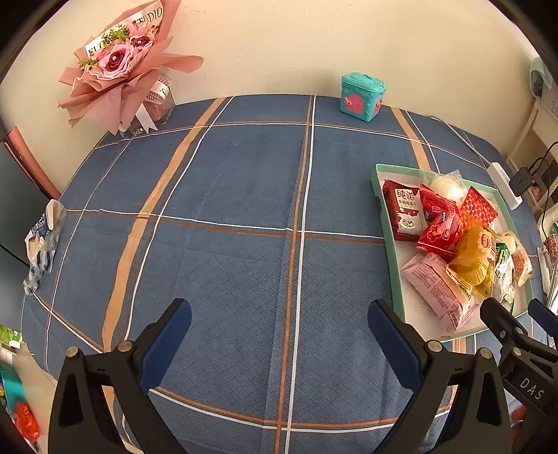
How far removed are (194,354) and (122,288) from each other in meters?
0.136

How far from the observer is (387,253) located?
22.4cm

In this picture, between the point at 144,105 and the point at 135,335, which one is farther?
the point at 144,105

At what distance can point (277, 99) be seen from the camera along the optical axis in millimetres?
417

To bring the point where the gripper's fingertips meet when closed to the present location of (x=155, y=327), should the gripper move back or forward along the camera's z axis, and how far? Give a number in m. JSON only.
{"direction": "back", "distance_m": 0.056}

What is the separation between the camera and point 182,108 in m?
0.446

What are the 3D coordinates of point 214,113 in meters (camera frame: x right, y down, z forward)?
(-0.143, -0.282, 0.404)

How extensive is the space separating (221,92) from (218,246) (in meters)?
0.435

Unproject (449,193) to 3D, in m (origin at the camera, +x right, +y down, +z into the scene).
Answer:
(0.228, -0.062, 0.214)

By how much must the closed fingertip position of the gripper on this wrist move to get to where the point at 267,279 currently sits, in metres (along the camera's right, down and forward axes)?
(-0.011, 0.007, 0.094)

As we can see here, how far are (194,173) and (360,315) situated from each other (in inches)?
11.94

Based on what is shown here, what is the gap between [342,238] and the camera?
0.798 feet

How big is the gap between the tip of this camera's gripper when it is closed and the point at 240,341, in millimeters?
99

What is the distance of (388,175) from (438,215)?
0.356ft

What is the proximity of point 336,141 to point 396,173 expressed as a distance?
0.385 ft

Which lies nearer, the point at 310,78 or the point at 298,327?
the point at 298,327

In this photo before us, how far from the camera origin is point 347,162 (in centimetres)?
29.9

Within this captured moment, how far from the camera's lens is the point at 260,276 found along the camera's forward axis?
22.7 cm

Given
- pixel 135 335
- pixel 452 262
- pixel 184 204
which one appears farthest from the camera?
pixel 184 204

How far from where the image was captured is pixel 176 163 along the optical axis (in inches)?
12.89

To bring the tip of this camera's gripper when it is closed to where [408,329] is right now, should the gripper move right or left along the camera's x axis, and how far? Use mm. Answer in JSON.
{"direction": "right", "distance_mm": 56}

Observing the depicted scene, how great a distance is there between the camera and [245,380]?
17.4 centimetres

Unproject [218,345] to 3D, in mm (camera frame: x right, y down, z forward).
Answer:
(-61, 106, 193)

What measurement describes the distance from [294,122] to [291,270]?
284 millimetres

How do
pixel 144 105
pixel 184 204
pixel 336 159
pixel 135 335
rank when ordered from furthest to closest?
1. pixel 144 105
2. pixel 336 159
3. pixel 184 204
4. pixel 135 335

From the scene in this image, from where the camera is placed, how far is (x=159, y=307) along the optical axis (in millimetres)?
213
